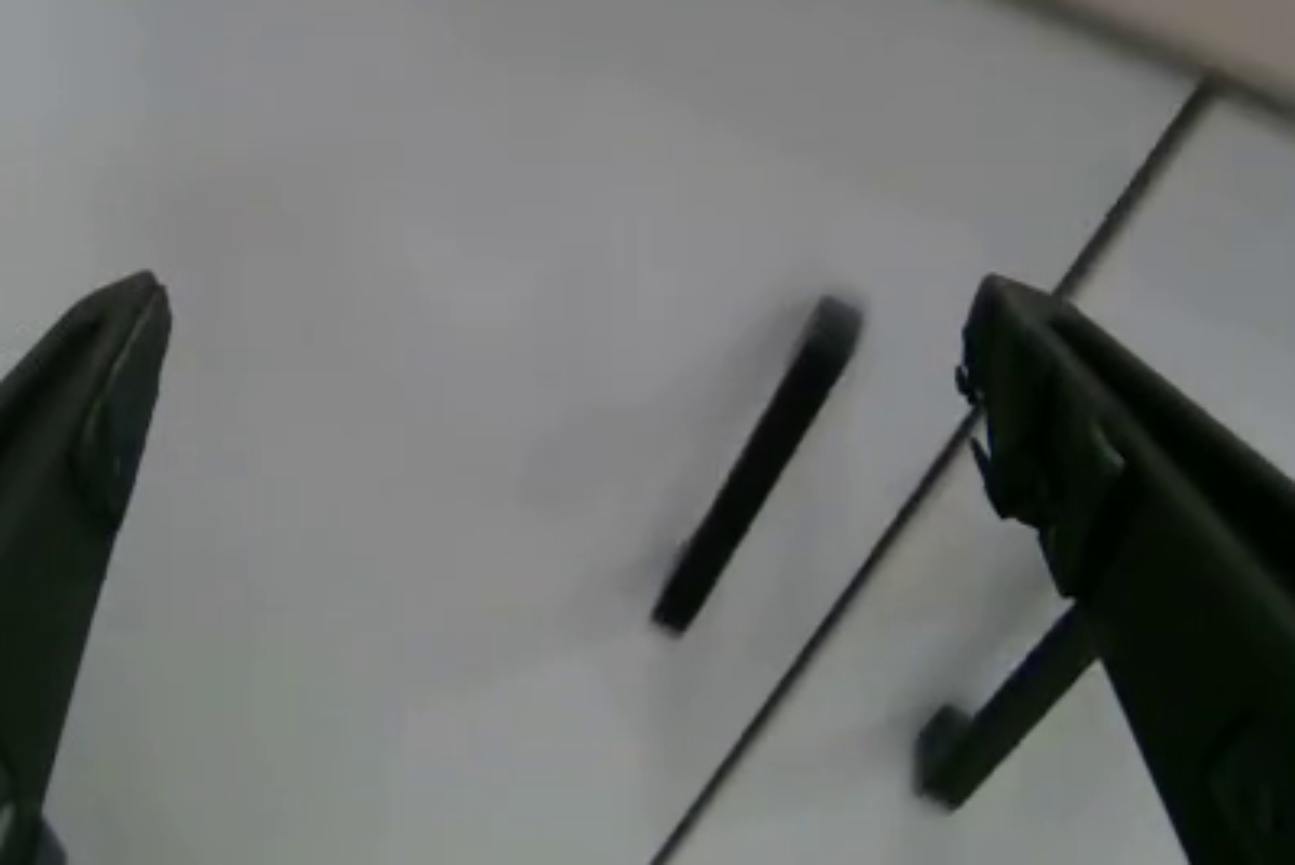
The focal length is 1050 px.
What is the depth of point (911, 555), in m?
0.28
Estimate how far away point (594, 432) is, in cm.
30.0
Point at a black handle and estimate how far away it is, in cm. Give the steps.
Position in the image: (749, 513)
Opposite edges: (669, 628), (851, 300)
Size in the image = √((851 − 669)² + (628 − 300)²) = 375 px
Physical size ≈ 10.1 cm
Depth = focal length × physical size ÷ size in the image = 1050 × 10.1 ÷ 375 = 28.3 cm
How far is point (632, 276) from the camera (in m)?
0.28
